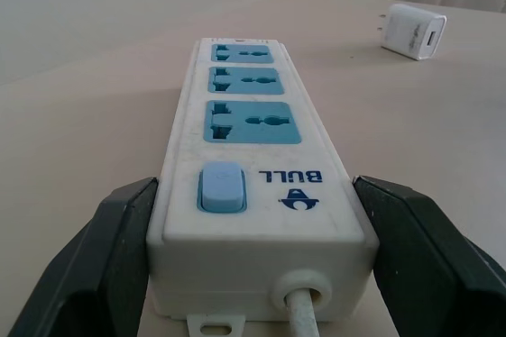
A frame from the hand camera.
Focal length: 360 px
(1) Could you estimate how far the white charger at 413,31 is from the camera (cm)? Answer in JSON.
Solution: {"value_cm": 30.8}
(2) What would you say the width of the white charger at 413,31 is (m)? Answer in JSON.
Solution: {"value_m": 0.050}
